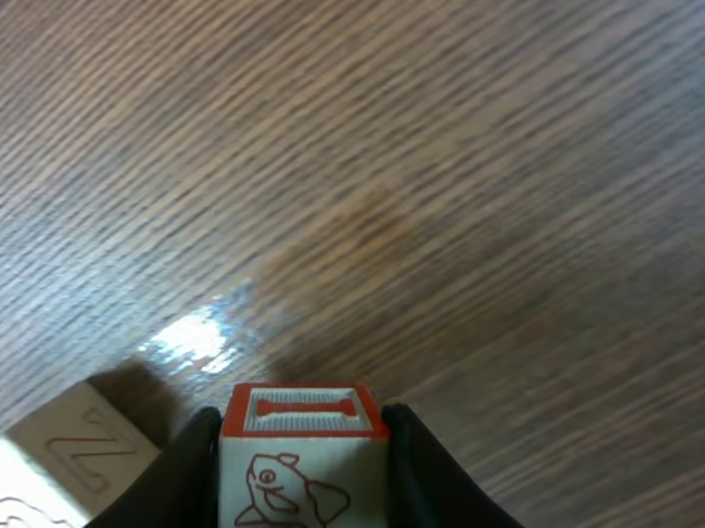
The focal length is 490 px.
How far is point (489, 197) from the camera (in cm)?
10.7
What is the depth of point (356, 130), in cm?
10.9
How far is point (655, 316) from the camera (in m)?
0.105
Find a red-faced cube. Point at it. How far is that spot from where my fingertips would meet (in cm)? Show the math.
Where the fingertips would meet: at (299, 432), depth ≈ 9.5 cm
Red-faced cube: at (306, 433), depth ≈ 8.3 cm
Ahead = object depth − fingertip depth = 8.3 − 9.5 = -1.2 cm
Right of the fingertips ≈ 0.1 cm
Down from the fingertips ≈ -0.4 cm
Straight-line distance = √(ahead² + right² + down²) = √((-1.2)² + 0.1² + (-0.4)²) = 1.3 cm
